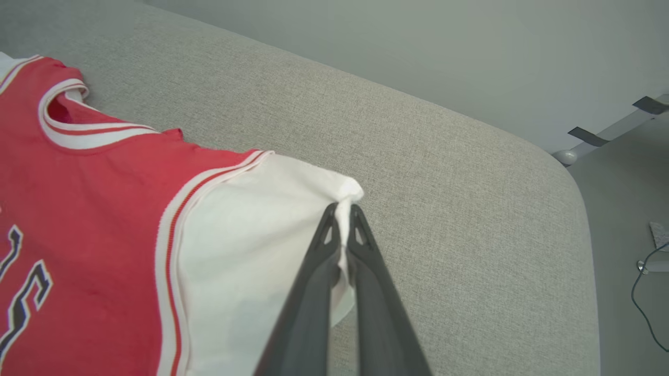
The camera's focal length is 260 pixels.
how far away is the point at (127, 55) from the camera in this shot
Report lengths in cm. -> 26.5 cm
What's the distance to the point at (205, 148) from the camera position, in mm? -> 213 mm
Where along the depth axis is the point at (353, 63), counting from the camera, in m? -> 0.491 m
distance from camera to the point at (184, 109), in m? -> 0.245 m
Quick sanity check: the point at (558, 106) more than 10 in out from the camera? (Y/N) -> Y
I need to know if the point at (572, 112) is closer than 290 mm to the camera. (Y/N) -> N
